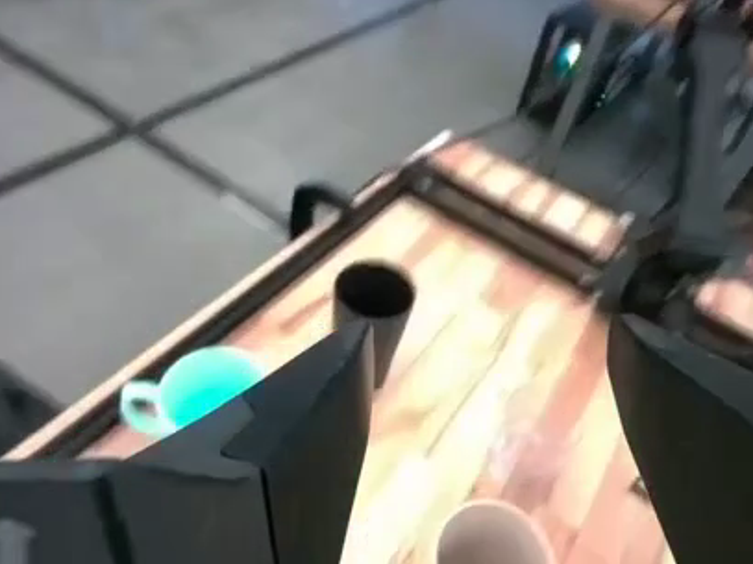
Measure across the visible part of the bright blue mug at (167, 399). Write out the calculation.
True size ≈ 11.0 cm
Opposite edges: (124, 421), (248, 359)
Size in the image = √((248 - 124)² + (421 - 359)²) = 139 px
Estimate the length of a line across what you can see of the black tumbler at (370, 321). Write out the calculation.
True size ≈ 6.6 cm
Opposite edges: (333, 309), (402, 332)
Size in the image = √((402 - 333)² + (332 - 309)²) = 73 px
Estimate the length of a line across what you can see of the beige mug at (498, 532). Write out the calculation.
True size ≈ 7.4 cm
Opposite edges: (439, 532), (543, 532)
Size in the image = 543 - 439 = 104 px
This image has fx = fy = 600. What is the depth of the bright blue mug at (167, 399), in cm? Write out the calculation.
Depth = focal length × true size / size in the image = 600 × 11.0 / 139 = 47.5 cm
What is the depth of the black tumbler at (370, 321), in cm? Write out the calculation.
Depth = focal length × true size / size in the image = 600 × 6.6 / 73 = 54.2 cm
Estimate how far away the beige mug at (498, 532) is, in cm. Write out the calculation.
Depth = focal length × true size / size in the image = 600 × 7.4 / 104 = 42.7 cm
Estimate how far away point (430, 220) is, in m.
0.845
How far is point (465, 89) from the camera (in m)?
2.814
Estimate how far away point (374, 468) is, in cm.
56.4
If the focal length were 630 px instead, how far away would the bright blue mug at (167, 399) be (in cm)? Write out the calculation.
Depth = focal length × true size / size in the image = 630 × 11.0 / 139 = 49.9 cm
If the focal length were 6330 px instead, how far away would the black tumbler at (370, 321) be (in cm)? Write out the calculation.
Depth = focal length × true size / size in the image = 6330 × 6.6 / 73 = 572.3 cm
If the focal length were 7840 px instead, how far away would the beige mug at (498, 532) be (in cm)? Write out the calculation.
Depth = focal length × true size / size in the image = 7840 × 7.4 / 104 = 557.8 cm
